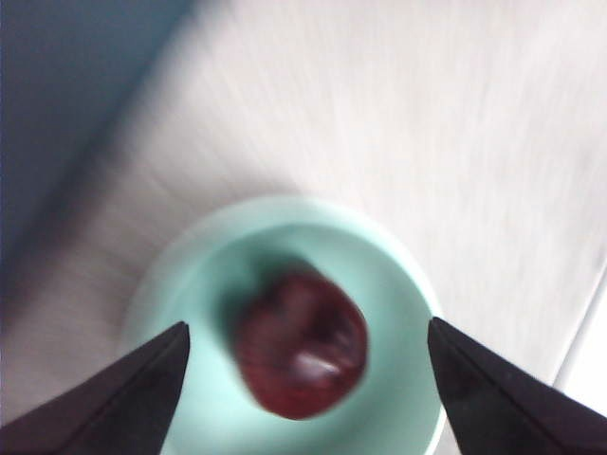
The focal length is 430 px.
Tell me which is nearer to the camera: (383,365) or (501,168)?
(383,365)

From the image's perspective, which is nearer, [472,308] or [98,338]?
[98,338]

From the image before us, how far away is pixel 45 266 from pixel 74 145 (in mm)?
61

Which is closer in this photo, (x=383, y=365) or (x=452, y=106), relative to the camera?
(x=383, y=365)

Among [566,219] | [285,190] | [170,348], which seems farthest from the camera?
[566,219]

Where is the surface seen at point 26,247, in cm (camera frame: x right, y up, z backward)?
(-13.4, -0.9, -20.4)

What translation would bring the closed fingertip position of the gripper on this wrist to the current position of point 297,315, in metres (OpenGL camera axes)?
(-0.006, -0.005, -0.049)

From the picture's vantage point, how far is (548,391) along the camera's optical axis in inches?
3.22

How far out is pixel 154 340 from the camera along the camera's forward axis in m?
0.11

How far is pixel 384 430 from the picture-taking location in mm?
195

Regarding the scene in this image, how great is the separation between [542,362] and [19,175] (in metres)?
0.29

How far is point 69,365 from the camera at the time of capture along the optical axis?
0.20 metres

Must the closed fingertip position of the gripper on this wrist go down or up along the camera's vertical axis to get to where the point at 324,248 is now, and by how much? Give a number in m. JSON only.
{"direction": "up", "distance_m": 0.020}

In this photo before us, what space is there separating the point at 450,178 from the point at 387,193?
0.04m

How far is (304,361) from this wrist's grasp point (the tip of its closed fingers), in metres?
0.05

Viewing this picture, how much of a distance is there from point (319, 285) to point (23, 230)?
0.14 metres

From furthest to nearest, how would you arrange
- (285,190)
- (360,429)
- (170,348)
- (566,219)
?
1. (566,219)
2. (285,190)
3. (360,429)
4. (170,348)

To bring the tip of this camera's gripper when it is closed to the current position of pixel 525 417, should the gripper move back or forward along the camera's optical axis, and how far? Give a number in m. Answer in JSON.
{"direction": "back", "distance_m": 0.048}

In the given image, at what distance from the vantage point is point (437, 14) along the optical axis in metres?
0.25

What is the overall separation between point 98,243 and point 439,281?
0.583ft

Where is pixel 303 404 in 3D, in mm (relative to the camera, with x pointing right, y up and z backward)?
(-3, -71, -173)

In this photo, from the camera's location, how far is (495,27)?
0.26 m

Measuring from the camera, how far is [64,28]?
21.8 cm

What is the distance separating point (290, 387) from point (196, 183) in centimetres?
11.4

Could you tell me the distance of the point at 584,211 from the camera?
0.830 feet

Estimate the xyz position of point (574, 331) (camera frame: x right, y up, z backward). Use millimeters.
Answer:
(148, -58, -243)

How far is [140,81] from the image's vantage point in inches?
8.68
